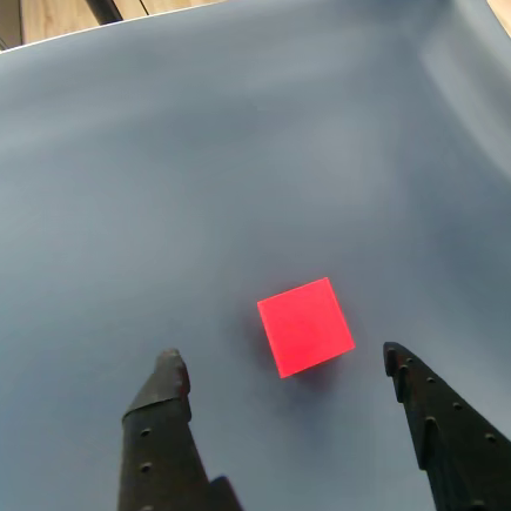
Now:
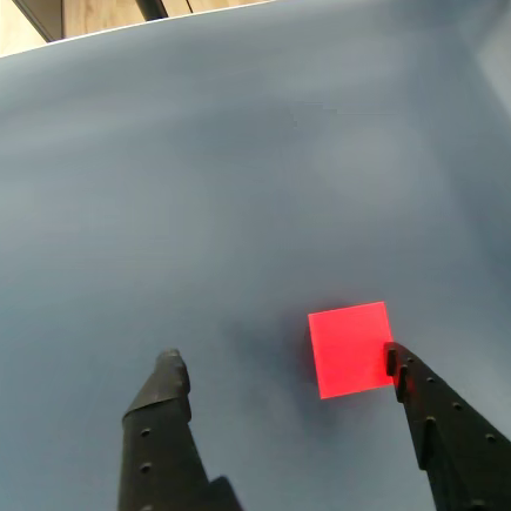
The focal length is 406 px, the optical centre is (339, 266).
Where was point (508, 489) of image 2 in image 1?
on the gripper
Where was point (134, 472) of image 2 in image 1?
on the gripper
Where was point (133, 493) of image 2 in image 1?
on the gripper
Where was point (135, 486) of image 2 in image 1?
on the gripper
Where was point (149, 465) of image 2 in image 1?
on the gripper
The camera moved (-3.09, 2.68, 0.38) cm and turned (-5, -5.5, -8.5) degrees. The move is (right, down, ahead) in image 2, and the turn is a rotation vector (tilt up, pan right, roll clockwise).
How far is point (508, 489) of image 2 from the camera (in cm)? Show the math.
In image 1: it moves with the camera, so can't triangulate
Estimated depth ≈ 7.6 cm
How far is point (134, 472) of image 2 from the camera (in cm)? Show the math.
In image 1: it moves with the camera, so can't triangulate
Estimated depth ≈ 8.3 cm
